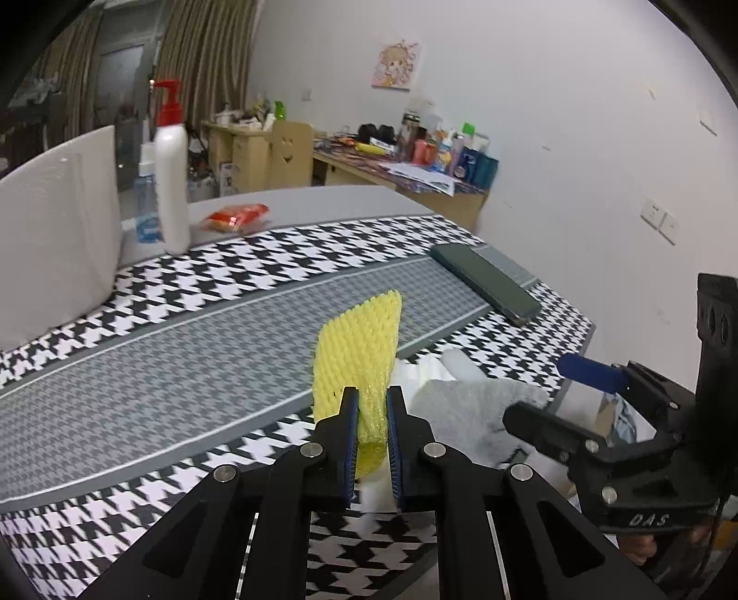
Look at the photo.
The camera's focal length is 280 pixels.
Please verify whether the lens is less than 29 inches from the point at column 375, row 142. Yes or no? no
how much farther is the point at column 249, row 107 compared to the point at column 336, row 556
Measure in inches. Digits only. 87.9
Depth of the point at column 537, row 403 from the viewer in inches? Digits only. 6.5
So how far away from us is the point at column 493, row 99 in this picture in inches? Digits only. 32.2
